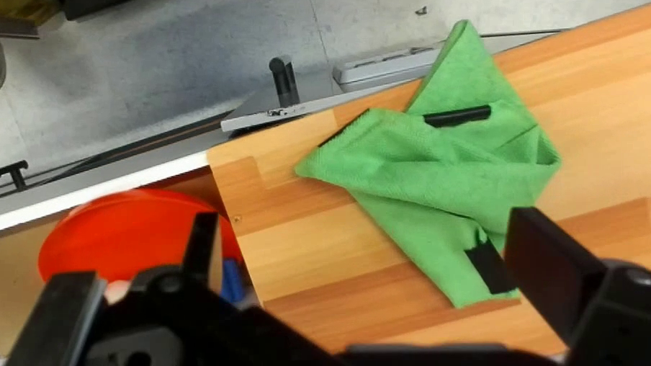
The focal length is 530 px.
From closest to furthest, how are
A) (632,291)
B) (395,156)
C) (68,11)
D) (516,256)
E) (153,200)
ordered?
1. (632,291)
2. (516,256)
3. (395,156)
4. (153,200)
5. (68,11)

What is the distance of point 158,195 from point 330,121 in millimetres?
155

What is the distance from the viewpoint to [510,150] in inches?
16.26

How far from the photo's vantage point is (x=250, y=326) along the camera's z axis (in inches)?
3.63

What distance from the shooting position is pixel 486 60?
0.399 meters

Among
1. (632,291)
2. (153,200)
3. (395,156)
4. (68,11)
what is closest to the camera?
(632,291)

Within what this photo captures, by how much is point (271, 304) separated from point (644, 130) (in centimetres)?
31.7

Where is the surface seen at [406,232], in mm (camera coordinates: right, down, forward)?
(63, 39, 423)

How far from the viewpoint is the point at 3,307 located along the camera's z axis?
542 millimetres

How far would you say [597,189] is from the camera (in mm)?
426

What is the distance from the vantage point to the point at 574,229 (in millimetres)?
434

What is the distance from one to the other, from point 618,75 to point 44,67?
935mm

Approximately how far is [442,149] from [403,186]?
4.2 centimetres

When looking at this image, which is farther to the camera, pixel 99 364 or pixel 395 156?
pixel 395 156

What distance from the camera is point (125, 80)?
0.967m

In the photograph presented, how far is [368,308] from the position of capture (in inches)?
17.76

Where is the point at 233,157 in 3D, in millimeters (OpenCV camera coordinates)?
(-73, -20, 416)

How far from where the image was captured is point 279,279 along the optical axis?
0.443 meters

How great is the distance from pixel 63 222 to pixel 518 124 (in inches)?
15.21

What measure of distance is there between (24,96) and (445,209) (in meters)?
0.888

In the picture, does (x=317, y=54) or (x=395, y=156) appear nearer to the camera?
(x=395, y=156)

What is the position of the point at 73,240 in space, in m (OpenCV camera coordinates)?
(-0.234, 0.054, 0.473)

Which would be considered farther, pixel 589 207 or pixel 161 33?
pixel 161 33
